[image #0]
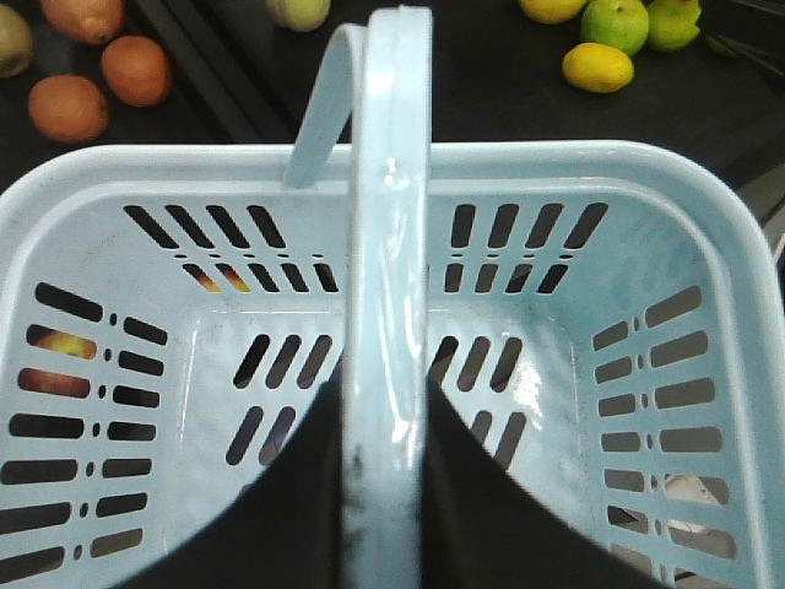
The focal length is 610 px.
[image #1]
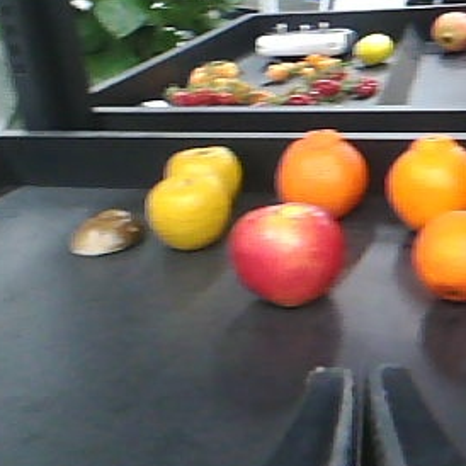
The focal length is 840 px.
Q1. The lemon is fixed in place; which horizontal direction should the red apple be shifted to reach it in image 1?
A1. left

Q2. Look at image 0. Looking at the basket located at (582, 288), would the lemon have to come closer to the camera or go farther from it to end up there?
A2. closer

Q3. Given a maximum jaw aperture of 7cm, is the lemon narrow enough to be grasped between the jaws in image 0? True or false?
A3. true

